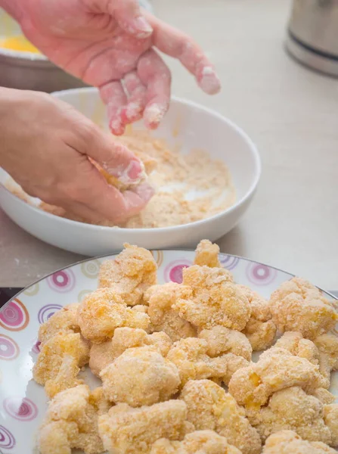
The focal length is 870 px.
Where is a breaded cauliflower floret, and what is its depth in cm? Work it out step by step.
Pixel: (142, 426)
Endpoints: (100, 434), (186, 417)
Span in pixels = √((186 − 100)² + (434 − 417)²) = 88 px
Physical span ≈ 5.0 cm
Depth = focal length × physical span ÷ span in pixels = 870 × 5.0 ÷ 88 = 49.4 cm
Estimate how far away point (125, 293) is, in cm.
57.4
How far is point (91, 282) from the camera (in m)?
0.61
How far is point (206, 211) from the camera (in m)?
0.70
